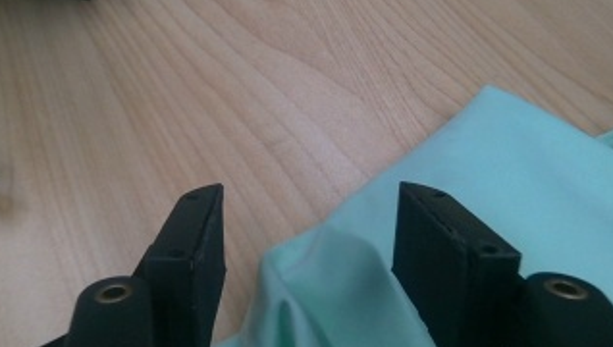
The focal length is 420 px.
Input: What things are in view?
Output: A teal cloth, a wood-grain surface and two black gripper fingers are in view, plus a dark shape at the top left edge.
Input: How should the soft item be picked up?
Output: Pinch a raised fold and lift gently.
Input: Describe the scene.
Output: A smooth teal cloth lies partly folded on a light wood-grain surface. Two black gripper fingers reach in from the bottom of the view, with a raised fold of the cloth between them.
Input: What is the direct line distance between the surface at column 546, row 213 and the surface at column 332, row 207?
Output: About 7.7 cm
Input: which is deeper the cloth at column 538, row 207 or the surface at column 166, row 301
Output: The cloth at column 538, row 207
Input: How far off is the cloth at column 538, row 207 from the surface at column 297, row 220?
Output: About 8.7 cm
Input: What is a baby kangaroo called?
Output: A joey.
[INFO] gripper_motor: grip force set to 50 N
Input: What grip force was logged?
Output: The logged grip force was 50 N.
